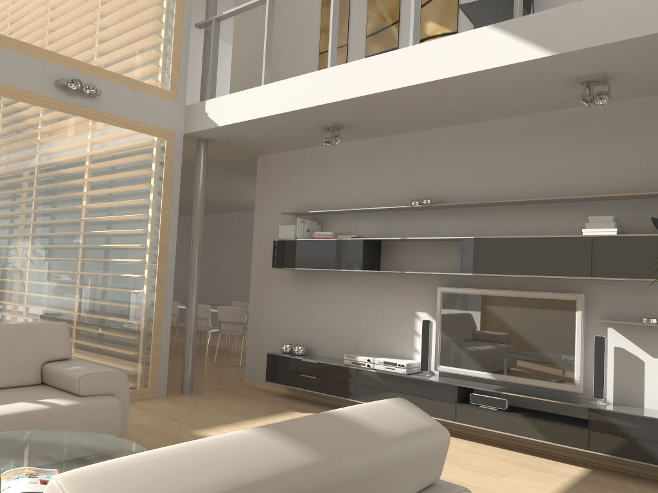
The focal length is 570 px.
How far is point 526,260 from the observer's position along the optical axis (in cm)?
433

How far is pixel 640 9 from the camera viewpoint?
3.22 m

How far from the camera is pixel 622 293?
416 centimetres

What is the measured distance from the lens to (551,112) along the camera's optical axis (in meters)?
4.60

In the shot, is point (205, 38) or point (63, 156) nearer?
point (63, 156)

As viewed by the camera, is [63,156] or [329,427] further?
[63,156]

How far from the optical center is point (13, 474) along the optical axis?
2276 mm

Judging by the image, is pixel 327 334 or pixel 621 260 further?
pixel 327 334

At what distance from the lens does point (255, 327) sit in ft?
21.7

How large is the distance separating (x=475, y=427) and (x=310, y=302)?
2.26 meters

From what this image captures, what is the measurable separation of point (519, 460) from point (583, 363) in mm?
871

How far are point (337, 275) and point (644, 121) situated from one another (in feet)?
10.0

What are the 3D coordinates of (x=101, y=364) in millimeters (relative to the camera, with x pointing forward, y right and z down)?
(5249, -2092, 1086)

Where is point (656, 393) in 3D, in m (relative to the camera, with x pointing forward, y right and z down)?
(3.97, 2.28, 1.03)

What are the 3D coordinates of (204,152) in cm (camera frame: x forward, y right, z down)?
(607, -133, -100)

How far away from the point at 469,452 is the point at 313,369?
1800mm

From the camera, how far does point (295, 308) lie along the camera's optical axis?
6225 millimetres

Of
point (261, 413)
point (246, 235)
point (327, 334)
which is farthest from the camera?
point (246, 235)

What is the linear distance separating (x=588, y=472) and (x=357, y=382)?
2.03 metres

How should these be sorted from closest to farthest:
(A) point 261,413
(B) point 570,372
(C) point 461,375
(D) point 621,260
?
(D) point 621,260
(B) point 570,372
(C) point 461,375
(A) point 261,413

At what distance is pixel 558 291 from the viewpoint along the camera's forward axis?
14.6 ft

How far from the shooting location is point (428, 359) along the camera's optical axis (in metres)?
4.98

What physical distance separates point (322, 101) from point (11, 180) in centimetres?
263
